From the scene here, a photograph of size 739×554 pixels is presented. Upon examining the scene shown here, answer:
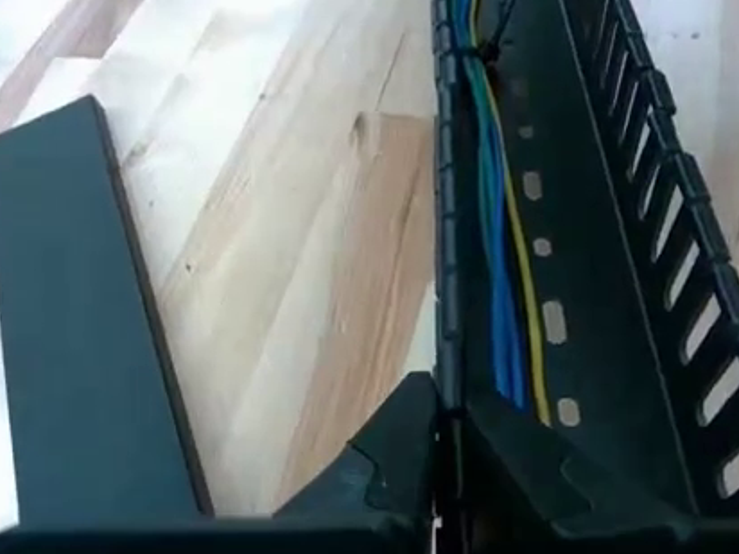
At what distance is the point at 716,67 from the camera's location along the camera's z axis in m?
0.22

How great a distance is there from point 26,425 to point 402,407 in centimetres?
15.7

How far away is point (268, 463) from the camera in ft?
0.56

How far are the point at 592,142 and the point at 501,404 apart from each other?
126 millimetres

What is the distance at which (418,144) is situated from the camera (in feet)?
0.74

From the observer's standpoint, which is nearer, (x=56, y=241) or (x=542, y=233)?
(x=542, y=233)

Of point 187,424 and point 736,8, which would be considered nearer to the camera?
point 187,424

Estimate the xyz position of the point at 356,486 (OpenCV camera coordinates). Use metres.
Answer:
(-0.001, 0.023, 0.063)

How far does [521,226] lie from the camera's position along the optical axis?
0.17 m

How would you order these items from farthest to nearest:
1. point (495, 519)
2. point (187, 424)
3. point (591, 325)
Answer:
point (187, 424) → point (591, 325) → point (495, 519)

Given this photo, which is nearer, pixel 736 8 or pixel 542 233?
pixel 542 233

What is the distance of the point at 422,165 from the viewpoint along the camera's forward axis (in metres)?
0.22

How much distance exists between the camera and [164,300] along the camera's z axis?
20.9 centimetres

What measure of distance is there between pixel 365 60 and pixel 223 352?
5.62 inches

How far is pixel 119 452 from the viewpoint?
0.18 meters

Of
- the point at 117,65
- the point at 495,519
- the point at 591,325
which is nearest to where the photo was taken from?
the point at 495,519

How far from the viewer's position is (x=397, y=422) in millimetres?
81

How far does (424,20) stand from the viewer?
26.4 centimetres

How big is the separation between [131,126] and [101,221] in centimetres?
5.6

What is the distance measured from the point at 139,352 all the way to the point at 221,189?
0.238 ft

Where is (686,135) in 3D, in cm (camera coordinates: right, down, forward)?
(11.5, -5.1, 20.7)

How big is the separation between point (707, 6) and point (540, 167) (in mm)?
130

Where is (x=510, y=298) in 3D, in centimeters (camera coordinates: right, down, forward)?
(3.8, 0.6, 15.5)
